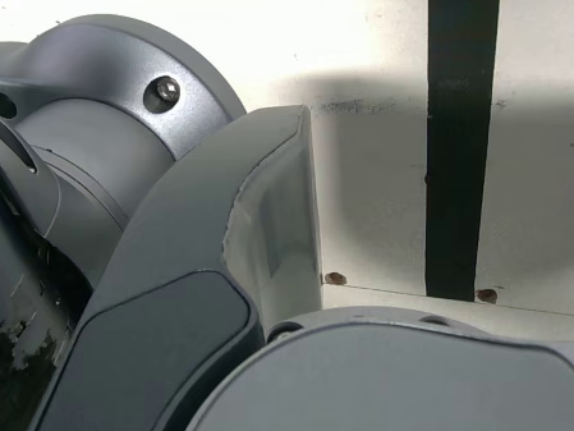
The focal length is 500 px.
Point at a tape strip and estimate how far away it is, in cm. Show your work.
Pixel: (463, 104)
Opposite edges: (427, 105), (489, 109)
Size in the image = sqrt((489 - 427)^2 + (109 - 105)^2) = 62 px
True size: about 2.0 cm
Distance = focal length * true size / size in the image = 500 * 2.0 / 62 = 16.1 cm
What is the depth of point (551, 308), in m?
0.204
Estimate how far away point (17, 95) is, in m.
0.180
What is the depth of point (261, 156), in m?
0.099
